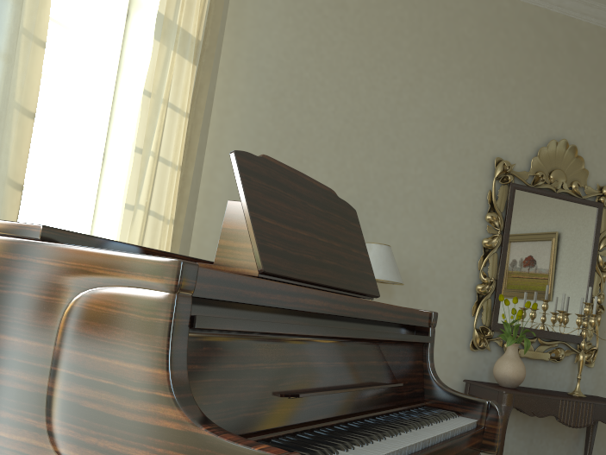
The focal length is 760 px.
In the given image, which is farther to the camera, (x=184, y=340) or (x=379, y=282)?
(x=379, y=282)

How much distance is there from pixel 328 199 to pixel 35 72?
166 cm

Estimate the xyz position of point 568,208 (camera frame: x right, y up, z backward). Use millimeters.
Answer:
(1924, 136, -5571)

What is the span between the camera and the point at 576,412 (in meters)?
4.95

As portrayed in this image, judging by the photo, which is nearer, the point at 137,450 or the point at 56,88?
the point at 137,450

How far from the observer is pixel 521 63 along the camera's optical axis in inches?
218

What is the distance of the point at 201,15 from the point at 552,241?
2.97 meters

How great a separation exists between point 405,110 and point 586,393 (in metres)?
2.48

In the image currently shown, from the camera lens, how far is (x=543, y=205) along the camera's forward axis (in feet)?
18.0

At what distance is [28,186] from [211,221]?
1.20 meters

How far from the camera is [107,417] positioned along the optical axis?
1.14 metres

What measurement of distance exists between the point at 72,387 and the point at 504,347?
4.57 meters

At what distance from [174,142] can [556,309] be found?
306 cm

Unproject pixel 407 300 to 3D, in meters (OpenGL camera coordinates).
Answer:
(0.70, -0.49, -5.15)

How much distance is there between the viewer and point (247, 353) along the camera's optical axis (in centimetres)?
138

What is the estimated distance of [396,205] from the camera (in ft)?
16.9

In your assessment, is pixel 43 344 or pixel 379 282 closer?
pixel 43 344

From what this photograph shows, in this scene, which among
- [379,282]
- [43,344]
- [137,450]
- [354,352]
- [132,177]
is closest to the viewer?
[137,450]

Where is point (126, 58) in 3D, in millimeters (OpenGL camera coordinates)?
(-1005, 959, -4371)

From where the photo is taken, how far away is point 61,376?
1193 mm

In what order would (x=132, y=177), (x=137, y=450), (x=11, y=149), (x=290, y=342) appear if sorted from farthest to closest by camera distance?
1. (x=132, y=177)
2. (x=11, y=149)
3. (x=290, y=342)
4. (x=137, y=450)

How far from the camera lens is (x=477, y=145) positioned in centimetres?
539

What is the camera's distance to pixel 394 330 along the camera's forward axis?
7.39ft
